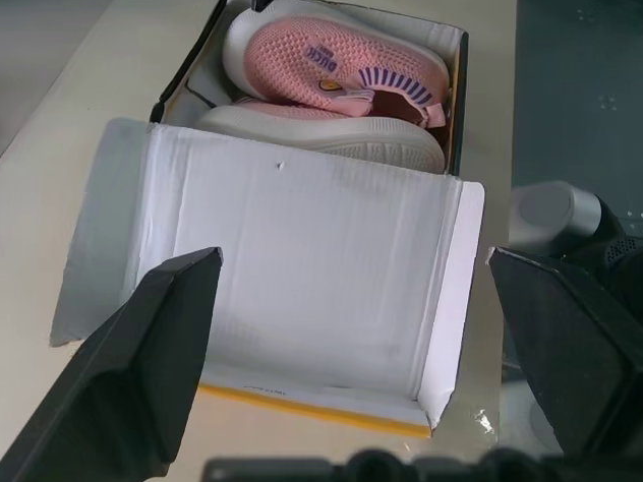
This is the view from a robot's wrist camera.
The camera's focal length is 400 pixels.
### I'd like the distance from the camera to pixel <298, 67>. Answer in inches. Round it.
Approx. 10 in

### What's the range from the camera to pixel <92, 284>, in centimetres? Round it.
Approx. 21 cm

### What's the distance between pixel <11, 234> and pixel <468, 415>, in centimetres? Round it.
Approx. 31 cm

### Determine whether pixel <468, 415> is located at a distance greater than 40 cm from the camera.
No

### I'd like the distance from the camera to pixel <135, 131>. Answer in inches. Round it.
Approx. 9 in

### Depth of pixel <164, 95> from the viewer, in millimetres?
Approx. 232 mm

